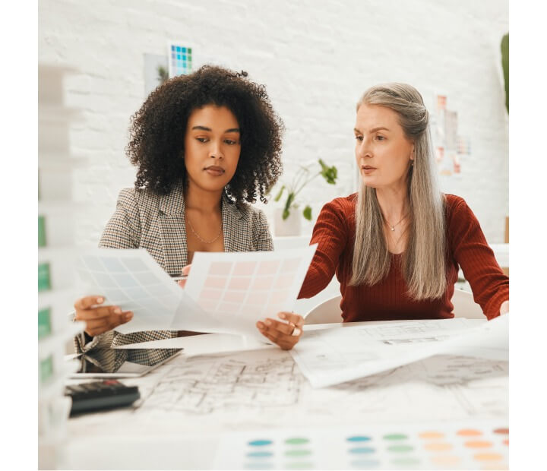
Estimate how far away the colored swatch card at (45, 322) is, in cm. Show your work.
Edges: (44, 308), (45, 337)
Physical size ≈ 2.2 cm
Size in pixels = √((45 − 44)² + (337 − 308)²) = 29 px
Focal length ≈ 510 px
Distance from the camera = focal length × physical size / size in pixels = 510 × 2.2 / 29 = 38.7 cm
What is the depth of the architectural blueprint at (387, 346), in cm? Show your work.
Edges: (294, 360), (508, 334)
Physical size ≈ 32.3 cm
Size in pixels = √((508 − 294)² + (360 − 334)²) = 216 px
Distance from the camera = focal length × physical size / size in pixels = 510 × 32.3 / 216 = 76.3 cm
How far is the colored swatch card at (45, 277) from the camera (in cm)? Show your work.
Edges: (44, 263), (44, 291)
Physical size ≈ 2.1 cm
Size in pixels = 291 − 263 = 28 px
Distance from the camera = focal length × physical size / size in pixels = 510 × 2.1 / 28 = 38.2 cm
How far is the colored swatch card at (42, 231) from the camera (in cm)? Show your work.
Edges: (42, 215), (42, 247)
Physical size ≈ 2.4 cm
Size in pixels = 247 − 215 = 32 px
Distance from the camera = focal length × physical size / size in pixels = 510 × 2.4 / 32 = 38.2 cm
